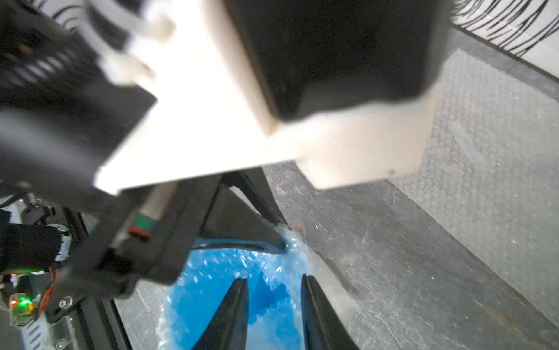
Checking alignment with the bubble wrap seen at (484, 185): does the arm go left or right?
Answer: right
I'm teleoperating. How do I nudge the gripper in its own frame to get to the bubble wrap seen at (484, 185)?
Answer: right 28.6 cm; down 4.4 cm; forward 17.2 cm
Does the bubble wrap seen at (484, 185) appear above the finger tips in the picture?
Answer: yes
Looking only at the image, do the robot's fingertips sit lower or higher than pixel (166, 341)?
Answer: higher
